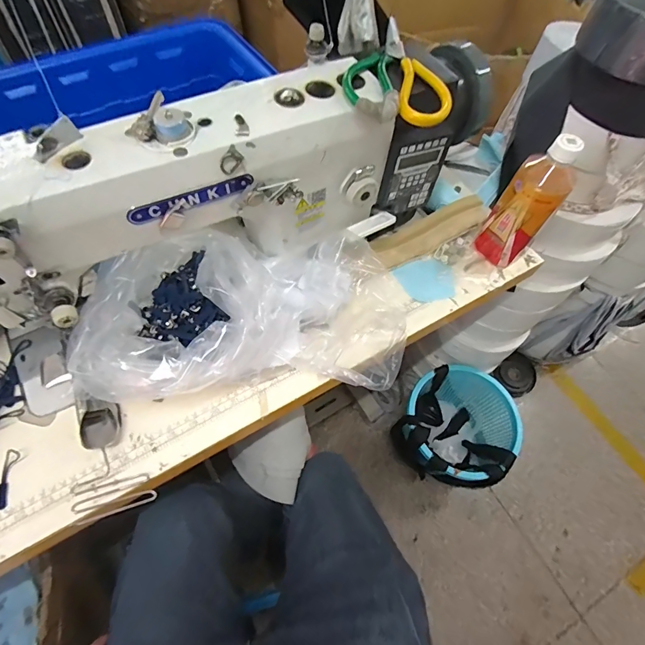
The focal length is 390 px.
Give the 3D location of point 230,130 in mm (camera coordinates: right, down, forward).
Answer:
(-84, -175, 353)

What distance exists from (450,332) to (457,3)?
1.06 meters

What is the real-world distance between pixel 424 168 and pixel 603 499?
108.1 cm

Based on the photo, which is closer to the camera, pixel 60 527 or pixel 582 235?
pixel 60 527

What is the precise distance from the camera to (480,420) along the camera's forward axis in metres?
1.01

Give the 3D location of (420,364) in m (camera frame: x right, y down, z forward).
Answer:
(0.264, 0.112, 1.046)

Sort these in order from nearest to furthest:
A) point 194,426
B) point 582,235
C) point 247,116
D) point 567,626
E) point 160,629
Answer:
point 247,116 < point 194,426 < point 160,629 < point 582,235 < point 567,626

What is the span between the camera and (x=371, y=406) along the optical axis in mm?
1095

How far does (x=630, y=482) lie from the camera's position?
1.03 metres

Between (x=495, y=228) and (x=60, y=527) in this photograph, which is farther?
(x=495, y=228)

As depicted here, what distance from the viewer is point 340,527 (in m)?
0.55

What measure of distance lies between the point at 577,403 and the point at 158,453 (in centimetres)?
119.4

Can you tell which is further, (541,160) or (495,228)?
(495,228)

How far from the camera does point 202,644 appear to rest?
0.47 meters

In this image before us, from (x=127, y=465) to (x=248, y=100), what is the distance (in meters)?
0.39

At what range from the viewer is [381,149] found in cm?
43.4

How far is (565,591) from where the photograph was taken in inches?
37.83

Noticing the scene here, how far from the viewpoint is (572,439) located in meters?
1.11

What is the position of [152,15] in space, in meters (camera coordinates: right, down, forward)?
(-0.575, -1.035, 1.311)

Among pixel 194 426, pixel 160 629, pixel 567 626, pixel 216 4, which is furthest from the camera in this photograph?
pixel 216 4

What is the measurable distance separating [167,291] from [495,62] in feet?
3.04

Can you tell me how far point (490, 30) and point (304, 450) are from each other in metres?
1.47

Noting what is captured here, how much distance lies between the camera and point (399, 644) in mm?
457
